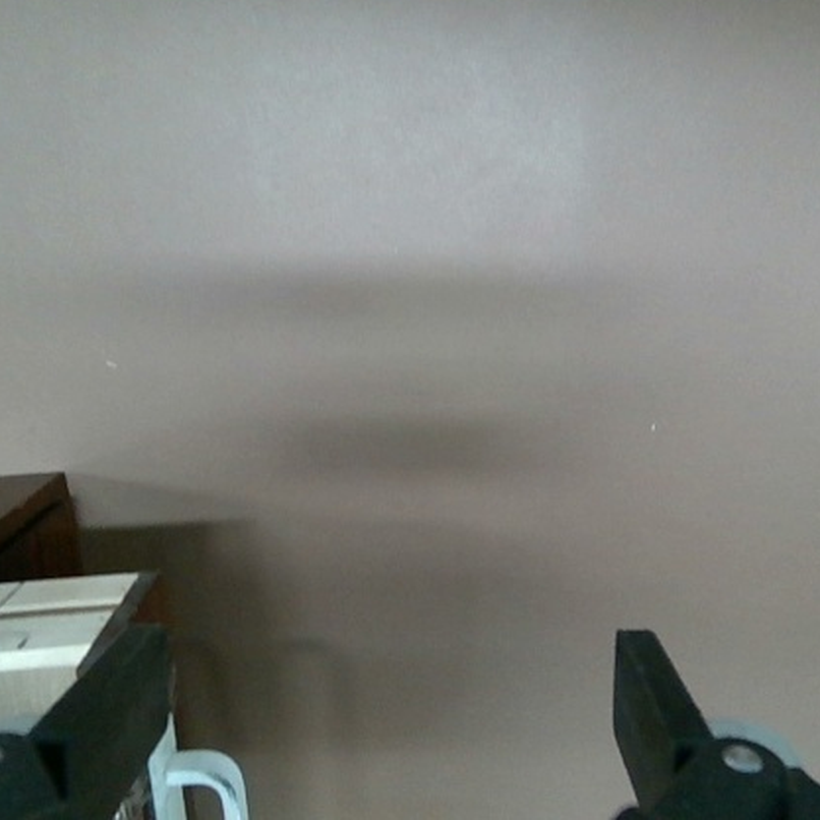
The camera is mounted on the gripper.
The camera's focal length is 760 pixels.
Q: 40 cm forward along the gripper axis — would that still leave it short of the white handle at (191,769)? Format: JSON
A: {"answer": false}
Q: How should I move — left/right, up/down — so the gripper aims at the white handle at (191,769)? Answer in cm. Format: JSON Positive means left and up.
A: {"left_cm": 9.9, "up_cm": -15.9}
